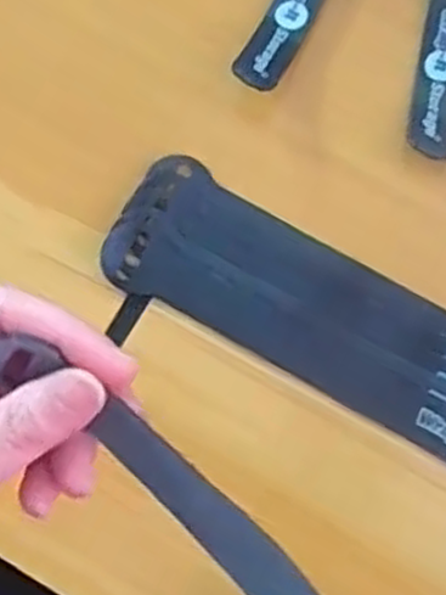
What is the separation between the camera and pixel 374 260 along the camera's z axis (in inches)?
13.68

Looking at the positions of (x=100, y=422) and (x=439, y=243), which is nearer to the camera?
(x=100, y=422)

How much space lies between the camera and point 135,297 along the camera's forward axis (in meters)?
0.352

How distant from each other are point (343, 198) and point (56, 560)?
17.3 cm

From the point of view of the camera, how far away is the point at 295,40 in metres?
0.359

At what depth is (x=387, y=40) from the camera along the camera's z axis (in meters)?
0.367

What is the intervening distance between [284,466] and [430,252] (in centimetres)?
10.0

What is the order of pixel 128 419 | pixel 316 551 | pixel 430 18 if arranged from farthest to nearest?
pixel 430 18
pixel 316 551
pixel 128 419

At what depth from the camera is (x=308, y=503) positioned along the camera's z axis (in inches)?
13.13

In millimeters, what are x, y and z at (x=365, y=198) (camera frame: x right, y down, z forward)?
(57, -40, 357)

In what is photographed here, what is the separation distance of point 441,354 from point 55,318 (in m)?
0.154

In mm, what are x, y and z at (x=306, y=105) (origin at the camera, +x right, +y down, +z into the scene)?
(35, -80, 368)

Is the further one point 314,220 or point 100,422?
point 314,220

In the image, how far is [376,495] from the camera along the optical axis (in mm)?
330

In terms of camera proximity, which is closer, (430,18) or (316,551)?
(316,551)

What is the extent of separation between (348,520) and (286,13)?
0.201 m

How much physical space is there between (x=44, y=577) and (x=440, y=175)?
0.213m

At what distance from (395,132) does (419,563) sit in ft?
0.548

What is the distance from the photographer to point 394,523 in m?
0.327

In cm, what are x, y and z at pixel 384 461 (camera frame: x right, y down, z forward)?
(6.0, 6.0, 33.3)

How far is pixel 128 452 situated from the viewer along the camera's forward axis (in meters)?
0.262

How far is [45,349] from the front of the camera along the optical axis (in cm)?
25.6

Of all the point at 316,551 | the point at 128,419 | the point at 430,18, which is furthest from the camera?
the point at 430,18
